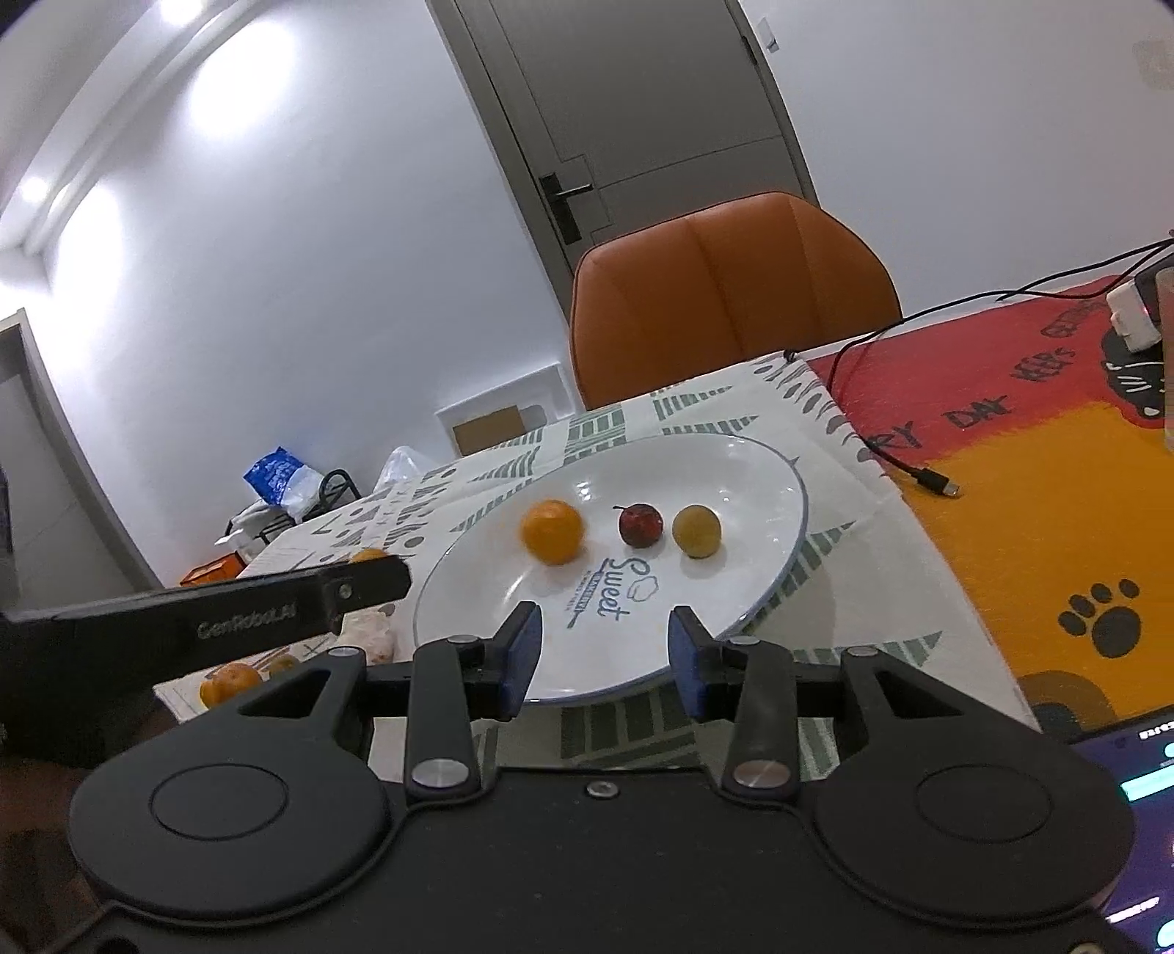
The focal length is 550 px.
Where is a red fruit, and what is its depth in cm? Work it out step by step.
Position in the image: (640, 523)
Opposite edges: (640, 503), (640, 548)
Size in pixels = 548 − 503 = 45 px
Physical size ≈ 2.5 cm
Distance from the camera = focal length × physical size ÷ size in pixels = 550 × 2.5 ÷ 45 = 30.6 cm
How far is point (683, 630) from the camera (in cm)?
11.4
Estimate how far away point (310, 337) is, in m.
1.743
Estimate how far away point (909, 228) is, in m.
1.022
